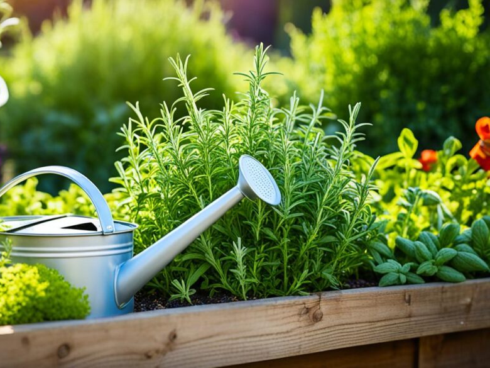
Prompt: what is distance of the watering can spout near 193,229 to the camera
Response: Roughly 1.28 m.

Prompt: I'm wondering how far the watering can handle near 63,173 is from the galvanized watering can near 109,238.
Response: Roughly 0.10 m.

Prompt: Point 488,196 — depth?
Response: Roughly 1.72 m.

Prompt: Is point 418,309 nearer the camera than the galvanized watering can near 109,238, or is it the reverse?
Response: The galvanized watering can near 109,238.

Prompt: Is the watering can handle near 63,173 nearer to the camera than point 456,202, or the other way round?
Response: The watering can handle near 63,173.

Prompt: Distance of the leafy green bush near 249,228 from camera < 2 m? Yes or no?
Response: Yes.

